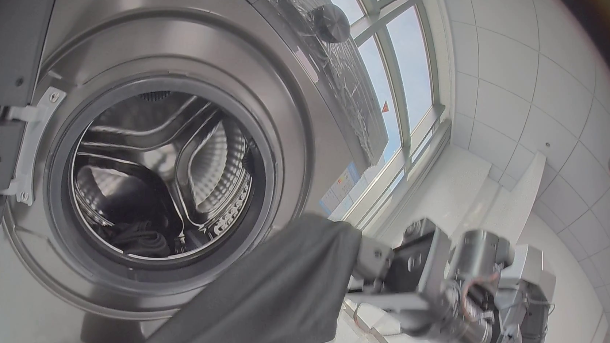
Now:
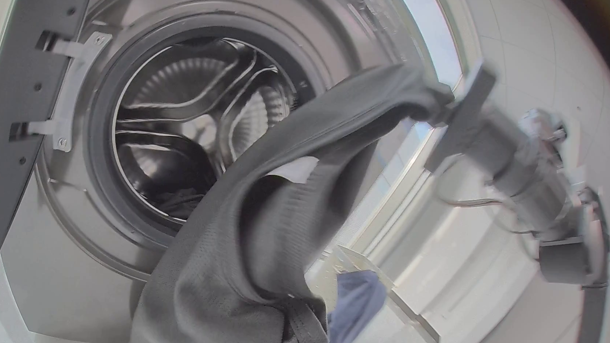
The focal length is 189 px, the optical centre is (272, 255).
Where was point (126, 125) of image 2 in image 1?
[88, 147]
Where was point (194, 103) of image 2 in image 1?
[156, 133]
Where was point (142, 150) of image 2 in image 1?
[103, 172]
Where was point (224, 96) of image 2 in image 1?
[185, 128]
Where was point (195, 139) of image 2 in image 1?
[155, 167]
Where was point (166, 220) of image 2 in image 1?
[120, 258]
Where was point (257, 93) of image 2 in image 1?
[219, 127]
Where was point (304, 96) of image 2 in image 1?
[252, 151]
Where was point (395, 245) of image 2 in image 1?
hidden
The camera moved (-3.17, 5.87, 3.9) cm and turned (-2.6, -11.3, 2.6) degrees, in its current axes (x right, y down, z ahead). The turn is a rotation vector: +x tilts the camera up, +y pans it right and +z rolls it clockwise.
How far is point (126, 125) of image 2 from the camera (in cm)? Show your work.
Same point in image 1: (88, 147)
Lens distortion: too large to triangulate
Depth by eye ≈ 31.4 cm
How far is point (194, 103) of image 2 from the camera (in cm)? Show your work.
Same point in image 1: (156, 133)
Lens distortion: too large to triangulate
Depth by eye ≈ 34.2 cm
